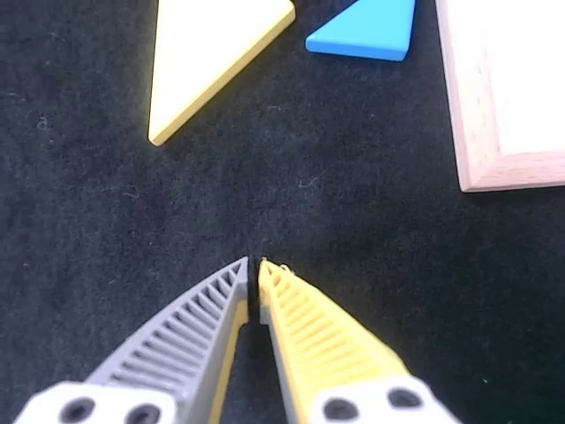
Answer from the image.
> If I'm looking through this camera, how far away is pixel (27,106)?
15.2 cm
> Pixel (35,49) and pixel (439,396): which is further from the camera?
pixel (35,49)
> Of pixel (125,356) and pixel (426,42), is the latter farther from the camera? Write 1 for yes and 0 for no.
1
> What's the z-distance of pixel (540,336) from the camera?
12.5 cm
